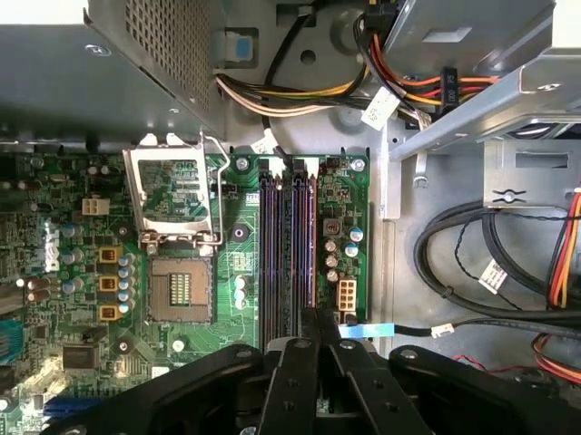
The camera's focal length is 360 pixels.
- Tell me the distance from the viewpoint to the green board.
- 231 mm
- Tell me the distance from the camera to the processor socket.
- 229 mm
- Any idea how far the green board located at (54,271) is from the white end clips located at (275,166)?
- 161 mm
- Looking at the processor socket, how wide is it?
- 40 mm
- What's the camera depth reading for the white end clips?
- 209 mm
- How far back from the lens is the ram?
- 216 mm
